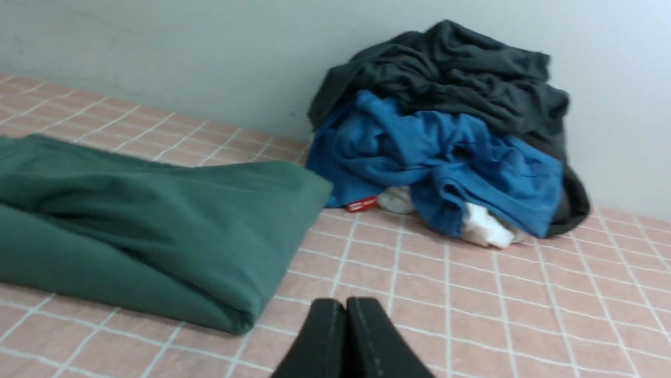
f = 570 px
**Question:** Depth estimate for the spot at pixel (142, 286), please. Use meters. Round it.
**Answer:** ~0.39 meters

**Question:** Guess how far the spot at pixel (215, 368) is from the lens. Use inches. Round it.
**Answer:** ~15 inches

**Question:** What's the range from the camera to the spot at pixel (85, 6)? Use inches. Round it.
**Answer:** ~29 inches

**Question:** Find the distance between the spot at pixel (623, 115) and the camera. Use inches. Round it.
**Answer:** ~27 inches

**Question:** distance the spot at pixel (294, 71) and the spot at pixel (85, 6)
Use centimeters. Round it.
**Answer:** ~29 centimeters

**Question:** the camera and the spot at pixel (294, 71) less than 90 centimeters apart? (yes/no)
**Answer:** yes

